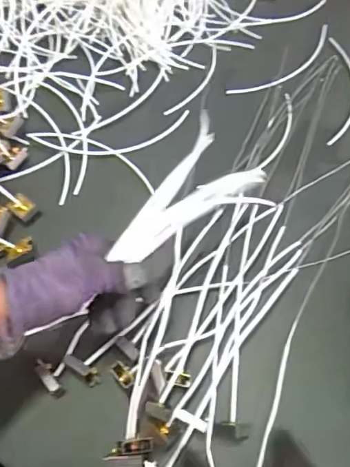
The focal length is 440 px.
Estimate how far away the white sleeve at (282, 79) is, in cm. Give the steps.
Edge pixels: (227, 94), (328, 26)
True size ≈ 19.5 cm
Size in pixels = √((328 − 227)² + (94 − 26)²) = 122 px
Depth = focal length × true size / size in pixels = 440 × 19.5 / 122 = 70.3 cm
